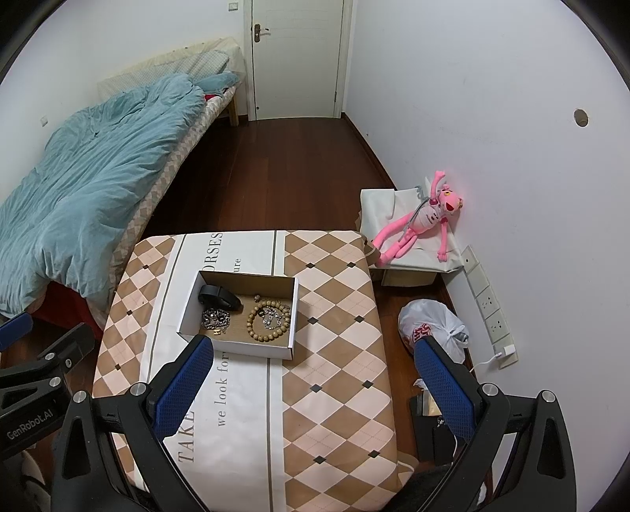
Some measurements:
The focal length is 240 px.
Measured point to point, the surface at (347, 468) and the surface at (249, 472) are 0.15 metres apart.
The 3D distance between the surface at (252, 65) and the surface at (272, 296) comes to 2.24 metres.
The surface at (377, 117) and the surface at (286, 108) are 1.10 metres apart.
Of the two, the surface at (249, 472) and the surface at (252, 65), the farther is the surface at (252, 65).
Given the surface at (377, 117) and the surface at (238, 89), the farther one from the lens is the surface at (238, 89).
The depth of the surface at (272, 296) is 0.44 metres.
